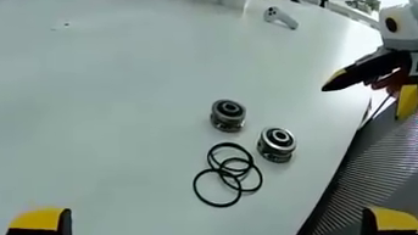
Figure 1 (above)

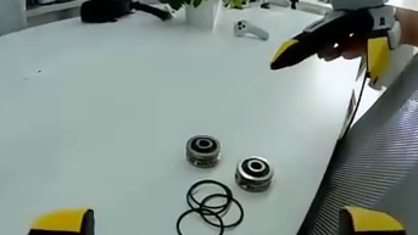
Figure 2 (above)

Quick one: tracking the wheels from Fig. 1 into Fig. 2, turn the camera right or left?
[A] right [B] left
B
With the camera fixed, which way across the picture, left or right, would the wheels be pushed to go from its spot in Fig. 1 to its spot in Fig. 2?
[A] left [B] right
A
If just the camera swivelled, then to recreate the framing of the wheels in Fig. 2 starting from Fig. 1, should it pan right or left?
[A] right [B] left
A
